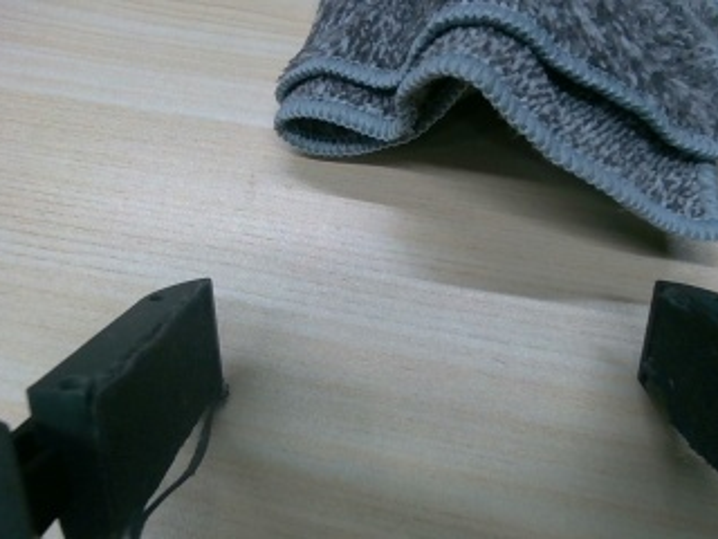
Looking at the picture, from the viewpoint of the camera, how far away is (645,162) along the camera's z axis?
10.0 centimetres

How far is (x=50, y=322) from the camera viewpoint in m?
0.111

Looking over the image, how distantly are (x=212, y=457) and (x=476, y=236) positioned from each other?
0.074 m

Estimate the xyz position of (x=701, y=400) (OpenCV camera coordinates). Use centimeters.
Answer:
(5.2, 2.0, 7.1)

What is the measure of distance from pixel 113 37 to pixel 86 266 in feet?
0.275

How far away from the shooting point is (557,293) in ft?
0.352

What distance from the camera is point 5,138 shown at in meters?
0.138

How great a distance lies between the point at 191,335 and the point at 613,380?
82 millimetres

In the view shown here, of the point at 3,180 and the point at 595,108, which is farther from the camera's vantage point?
the point at 3,180

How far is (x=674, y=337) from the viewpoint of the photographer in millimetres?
76

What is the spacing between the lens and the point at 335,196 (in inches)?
4.84

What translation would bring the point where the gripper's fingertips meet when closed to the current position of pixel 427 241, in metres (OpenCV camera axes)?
(0.001, -0.013, 0.004)

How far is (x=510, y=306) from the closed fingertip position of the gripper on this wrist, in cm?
1.9

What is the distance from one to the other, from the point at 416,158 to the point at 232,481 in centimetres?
8.6

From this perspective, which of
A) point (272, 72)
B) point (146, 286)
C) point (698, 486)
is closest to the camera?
point (698, 486)

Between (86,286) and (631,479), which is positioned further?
(86,286)

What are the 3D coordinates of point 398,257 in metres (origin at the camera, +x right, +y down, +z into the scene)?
(0.009, -0.003, 0.114)

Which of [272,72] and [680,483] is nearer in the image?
[680,483]

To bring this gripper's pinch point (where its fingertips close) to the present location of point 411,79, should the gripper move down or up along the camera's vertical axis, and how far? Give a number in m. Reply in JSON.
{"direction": "up", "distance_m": 0.044}

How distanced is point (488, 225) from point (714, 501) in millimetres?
71

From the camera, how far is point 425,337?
104 mm

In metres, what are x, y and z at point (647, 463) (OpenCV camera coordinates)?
(0.055, 0.037, 0.089)

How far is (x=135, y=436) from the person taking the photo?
0.063 m

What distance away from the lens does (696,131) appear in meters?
0.102

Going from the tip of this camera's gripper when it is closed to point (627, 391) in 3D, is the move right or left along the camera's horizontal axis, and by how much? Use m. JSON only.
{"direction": "right", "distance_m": 0.039}

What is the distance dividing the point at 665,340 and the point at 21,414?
0.399ft

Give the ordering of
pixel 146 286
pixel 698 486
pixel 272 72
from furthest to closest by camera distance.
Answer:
pixel 272 72 → pixel 146 286 → pixel 698 486
